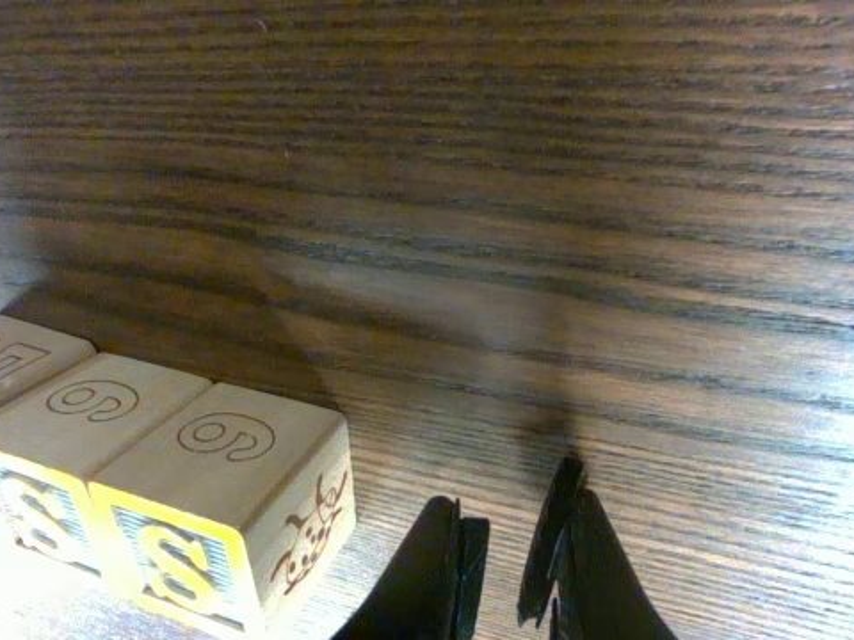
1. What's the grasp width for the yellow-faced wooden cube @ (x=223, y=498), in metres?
Just about 0.05 metres.
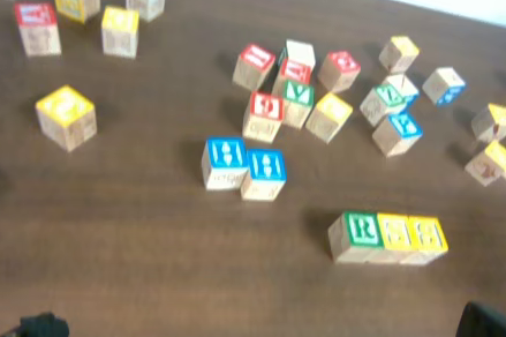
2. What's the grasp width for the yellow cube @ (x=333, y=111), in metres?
Just about 0.03 metres.
